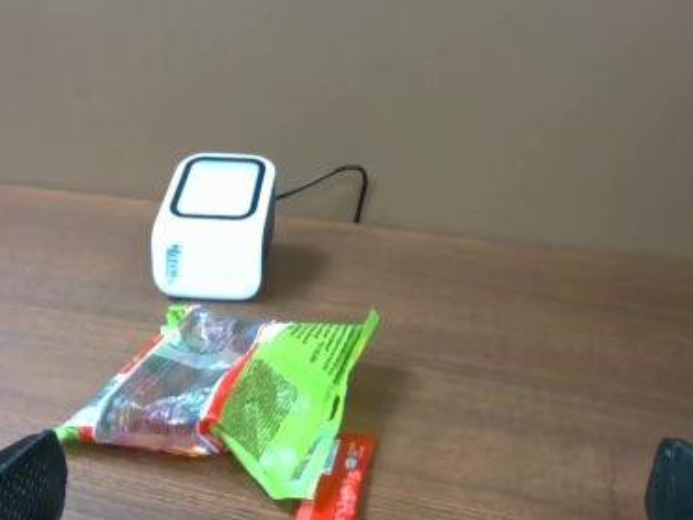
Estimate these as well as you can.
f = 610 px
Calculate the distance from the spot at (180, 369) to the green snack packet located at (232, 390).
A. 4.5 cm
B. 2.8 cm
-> A.
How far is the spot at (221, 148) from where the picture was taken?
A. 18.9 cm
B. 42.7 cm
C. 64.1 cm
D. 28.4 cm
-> C.
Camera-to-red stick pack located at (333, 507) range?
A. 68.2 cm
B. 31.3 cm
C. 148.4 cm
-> B.
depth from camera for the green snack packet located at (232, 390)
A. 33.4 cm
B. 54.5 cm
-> A.
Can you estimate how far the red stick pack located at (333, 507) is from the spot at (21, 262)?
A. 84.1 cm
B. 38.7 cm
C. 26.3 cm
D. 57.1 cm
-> B.
